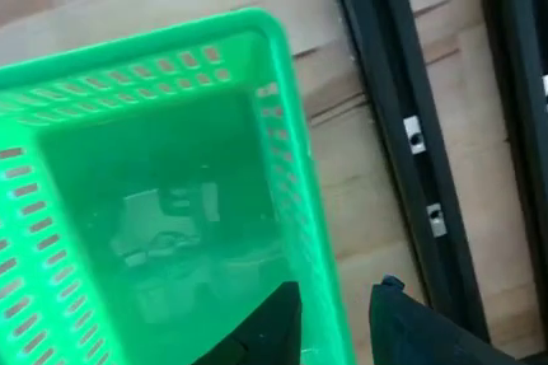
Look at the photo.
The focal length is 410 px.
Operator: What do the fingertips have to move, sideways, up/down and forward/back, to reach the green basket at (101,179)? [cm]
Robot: 9.4 left; 1.4 up; 7.2 forward
